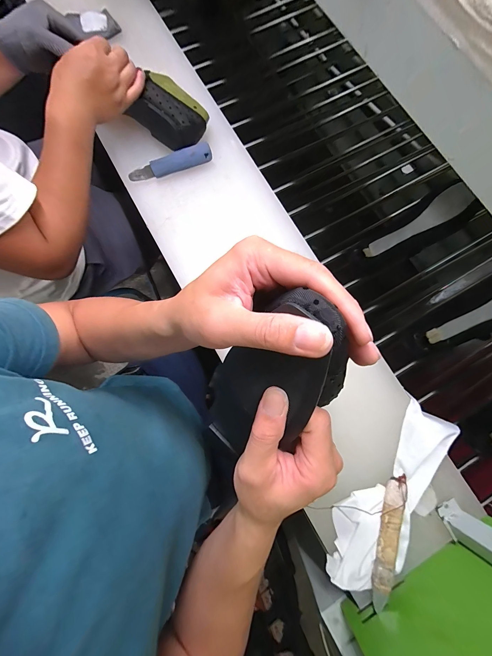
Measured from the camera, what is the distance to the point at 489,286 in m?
0.463

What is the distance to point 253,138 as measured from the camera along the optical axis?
0.614 m

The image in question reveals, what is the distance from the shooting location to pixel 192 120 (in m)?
0.493

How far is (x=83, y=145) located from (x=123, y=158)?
0.074m

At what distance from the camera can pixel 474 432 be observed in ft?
1.482

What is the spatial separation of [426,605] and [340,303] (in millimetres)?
468

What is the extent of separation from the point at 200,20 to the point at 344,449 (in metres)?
1.034

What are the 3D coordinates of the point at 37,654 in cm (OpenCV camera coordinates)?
(-11.5, 18.1, 14.9)

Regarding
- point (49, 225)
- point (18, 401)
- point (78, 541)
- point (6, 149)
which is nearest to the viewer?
point (78, 541)

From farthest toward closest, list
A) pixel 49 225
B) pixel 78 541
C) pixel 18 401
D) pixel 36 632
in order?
pixel 49 225
pixel 18 401
pixel 78 541
pixel 36 632

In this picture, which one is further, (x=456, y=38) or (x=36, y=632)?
(x=456, y=38)

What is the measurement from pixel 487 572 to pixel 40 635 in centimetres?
49.4

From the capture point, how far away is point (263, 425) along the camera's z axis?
20.0cm

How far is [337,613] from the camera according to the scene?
393 millimetres

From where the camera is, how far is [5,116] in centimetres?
57.8

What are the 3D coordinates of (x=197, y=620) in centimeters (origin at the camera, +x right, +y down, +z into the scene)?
(-5.0, 30.6, 27.8)

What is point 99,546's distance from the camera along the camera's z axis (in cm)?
20.0

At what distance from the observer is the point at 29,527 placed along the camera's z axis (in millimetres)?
171

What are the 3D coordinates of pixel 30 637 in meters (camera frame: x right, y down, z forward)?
(-0.119, 0.172, 0.149)

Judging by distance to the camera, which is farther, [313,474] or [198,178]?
[198,178]

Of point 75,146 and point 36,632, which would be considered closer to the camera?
point 36,632

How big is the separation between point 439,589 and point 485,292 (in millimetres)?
459

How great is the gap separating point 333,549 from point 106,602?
0.326 meters
